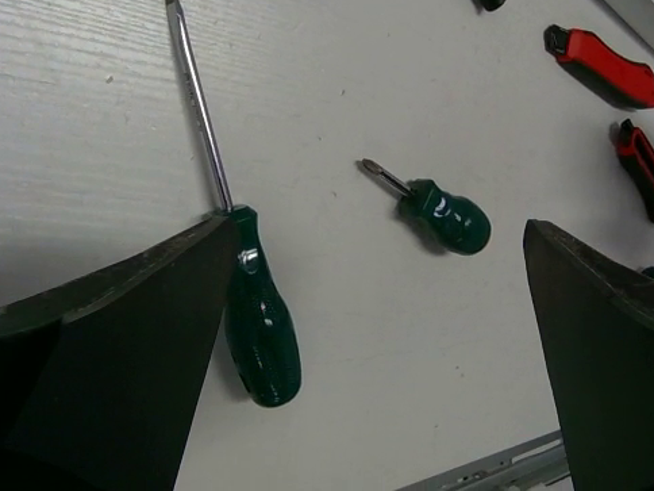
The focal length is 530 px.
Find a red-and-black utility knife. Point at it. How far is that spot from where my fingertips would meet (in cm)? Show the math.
Where the fingertips would meet: pixel (377, 231), depth ≈ 14.9 cm
Red-and-black utility knife: pixel (627, 84), depth ≈ 44.7 cm
Forward = object depth - fingertip depth = 44.7 - 14.9 = 29.8 cm
Right of the fingertips ≈ 20.1 cm
Down from the fingertips ≈ -9.0 cm
Straight-line distance = √(forward² + right² + down²) = √(29.8² + 20.1² + (-9.0)²) = 37.1 cm
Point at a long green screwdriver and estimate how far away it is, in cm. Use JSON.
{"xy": [261, 334], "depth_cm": 23.9}
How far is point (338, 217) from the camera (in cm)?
29.4
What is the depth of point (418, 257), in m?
0.335
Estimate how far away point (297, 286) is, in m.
0.281
